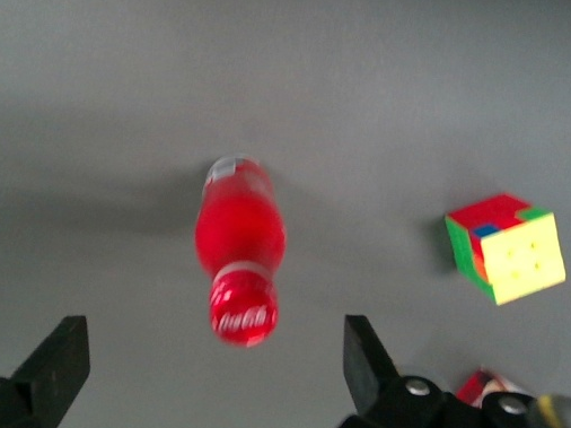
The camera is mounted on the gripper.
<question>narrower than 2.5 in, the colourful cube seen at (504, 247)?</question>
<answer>Nope</answer>
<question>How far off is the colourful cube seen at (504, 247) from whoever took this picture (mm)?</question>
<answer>Its depth is about 324 mm.</answer>
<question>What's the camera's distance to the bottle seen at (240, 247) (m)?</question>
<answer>0.208 m from the camera.</answer>
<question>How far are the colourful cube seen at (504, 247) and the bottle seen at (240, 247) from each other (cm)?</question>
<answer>Approximately 23.1 cm.</answer>
